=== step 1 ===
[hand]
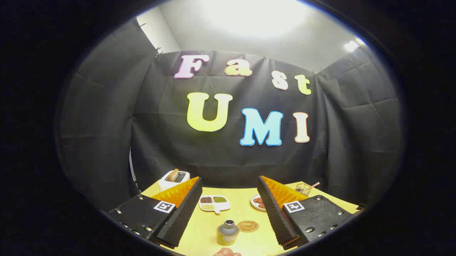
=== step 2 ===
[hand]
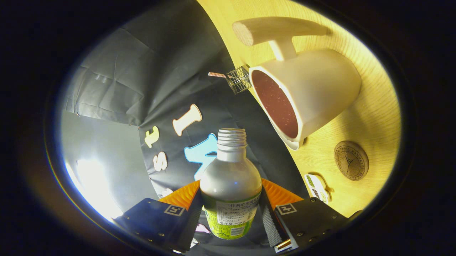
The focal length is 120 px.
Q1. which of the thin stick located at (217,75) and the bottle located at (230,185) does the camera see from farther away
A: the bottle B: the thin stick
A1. B

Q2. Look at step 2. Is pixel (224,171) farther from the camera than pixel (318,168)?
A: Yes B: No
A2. B

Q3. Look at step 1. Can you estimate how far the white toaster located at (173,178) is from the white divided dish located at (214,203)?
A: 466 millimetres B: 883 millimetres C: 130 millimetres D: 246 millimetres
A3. D

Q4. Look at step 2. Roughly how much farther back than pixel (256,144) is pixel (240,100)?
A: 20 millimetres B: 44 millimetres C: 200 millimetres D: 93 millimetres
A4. D

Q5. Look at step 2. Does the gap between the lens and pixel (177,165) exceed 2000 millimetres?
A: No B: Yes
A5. A

